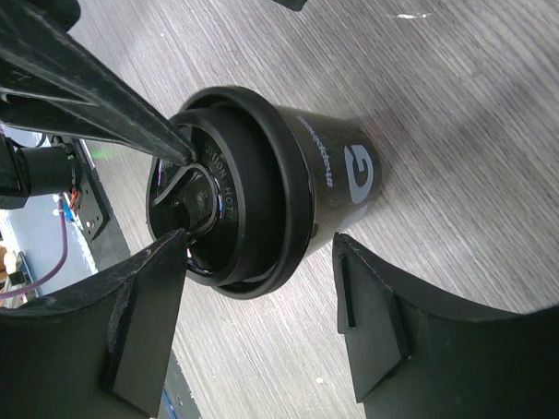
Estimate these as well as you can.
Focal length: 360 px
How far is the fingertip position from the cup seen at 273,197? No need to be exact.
Around 3 centimeters to the cup seen at 273,197.
